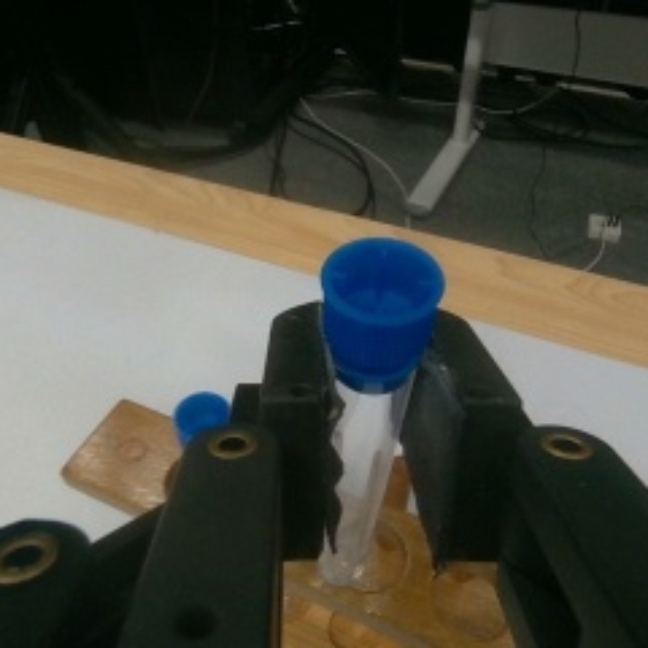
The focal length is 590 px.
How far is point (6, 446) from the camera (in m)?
0.31
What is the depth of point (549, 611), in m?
0.07
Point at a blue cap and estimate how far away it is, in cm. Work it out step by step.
Location: (382, 276)
Opposite edges: (383, 238), (383, 390)
Size in pixels = 390 - 238 = 152 px
Actual size ~ 2.1 cm
Distance from the camera = focal length * actual size / size in pixels = 590 * 2.1 / 152 = 8.2 cm
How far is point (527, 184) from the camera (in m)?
1.56
